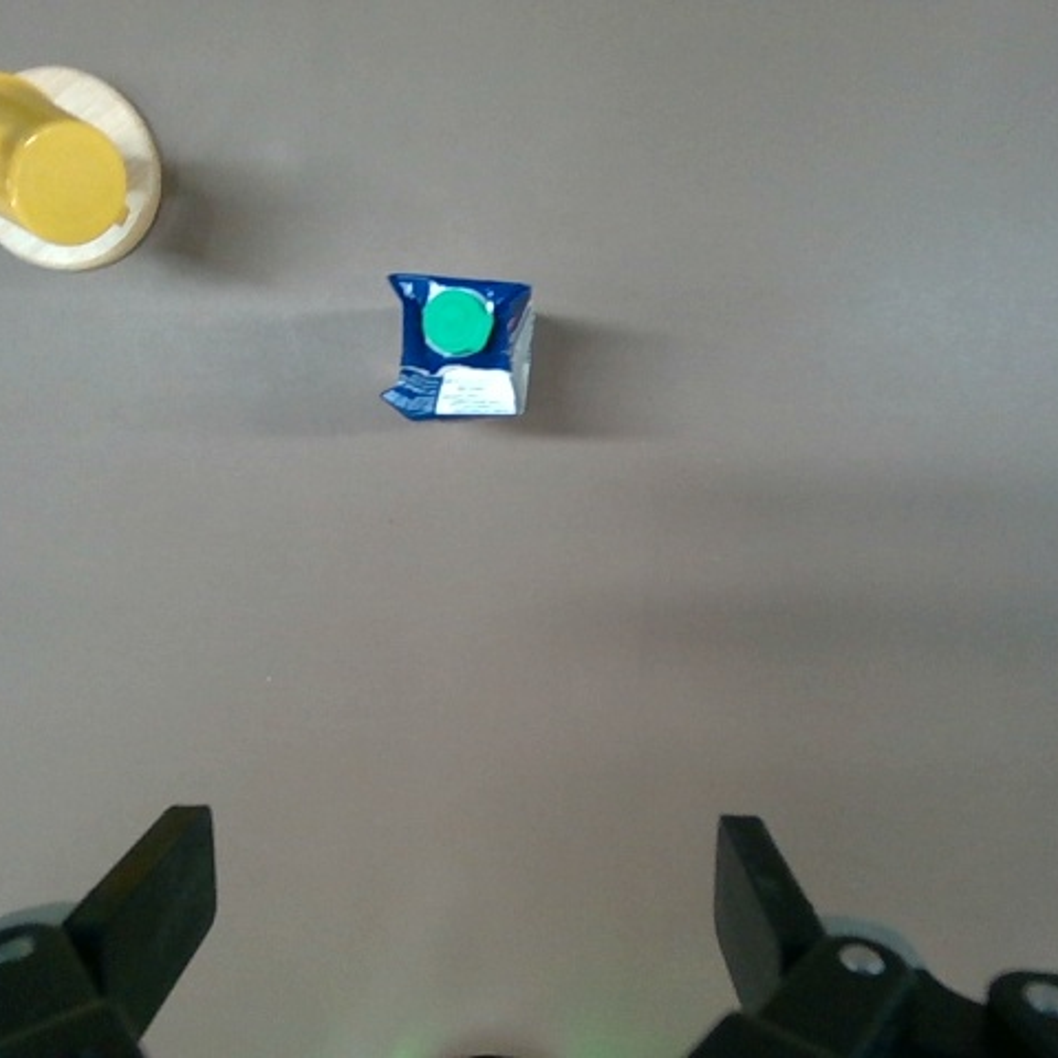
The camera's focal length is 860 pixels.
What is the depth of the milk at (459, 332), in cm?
42.4
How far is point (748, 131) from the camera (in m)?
0.58
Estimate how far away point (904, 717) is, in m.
0.65
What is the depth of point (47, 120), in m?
0.43
